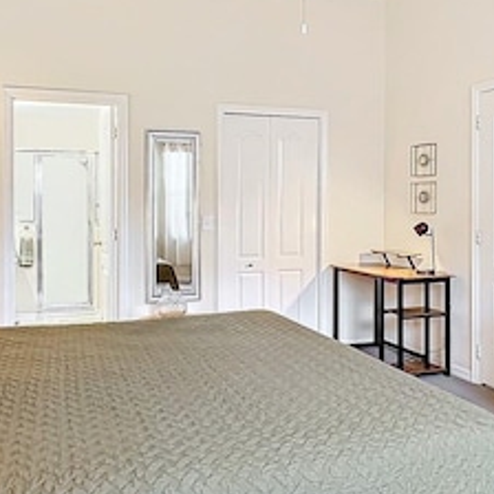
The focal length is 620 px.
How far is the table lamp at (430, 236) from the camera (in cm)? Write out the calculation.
Edges: (416, 222), (435, 272)
True size ~ 41.4 cm
Apparent size = sqrt((435 - 416)**2 + (272 - 222)**2) = 53 px
Depth = focal length * true size / apparent size = 620 * 41.4 / 53 = 484.3 cm
